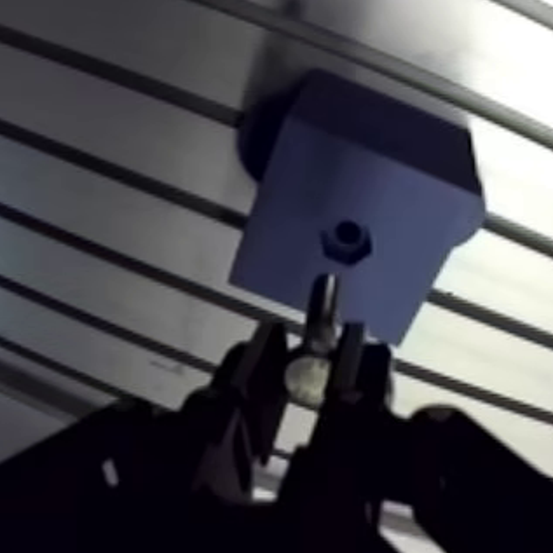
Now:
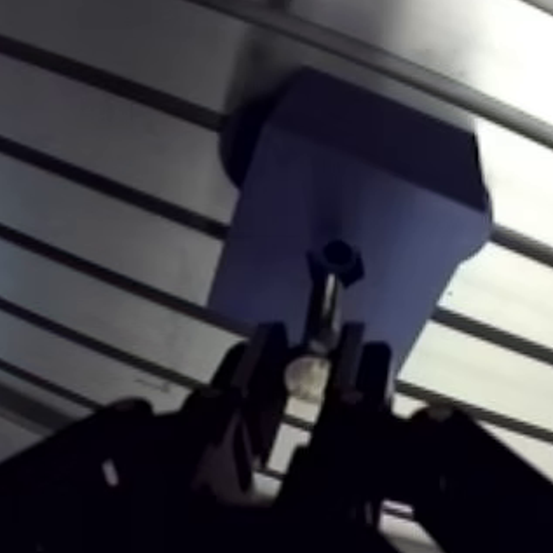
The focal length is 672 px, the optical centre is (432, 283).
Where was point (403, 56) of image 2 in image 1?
[405, 60]
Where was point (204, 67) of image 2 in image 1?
[224, 67]
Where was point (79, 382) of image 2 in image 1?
[95, 367]
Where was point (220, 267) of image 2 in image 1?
[239, 254]
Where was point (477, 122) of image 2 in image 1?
[470, 119]
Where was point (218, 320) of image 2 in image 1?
[231, 304]
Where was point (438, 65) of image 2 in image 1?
[436, 67]
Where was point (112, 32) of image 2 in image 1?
[138, 34]
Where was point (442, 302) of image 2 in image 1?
[437, 285]
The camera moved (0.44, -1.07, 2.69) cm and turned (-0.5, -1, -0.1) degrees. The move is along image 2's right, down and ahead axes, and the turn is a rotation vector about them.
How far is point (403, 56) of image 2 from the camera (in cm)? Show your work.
Same point in image 1: (405, 60)
Lens distortion: too large to triangulate
Depth: about 24.8 cm
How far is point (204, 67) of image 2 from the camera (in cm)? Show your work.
Same point in image 1: (224, 67)
Lens distortion: too large to triangulate
Depth: about 24.9 cm
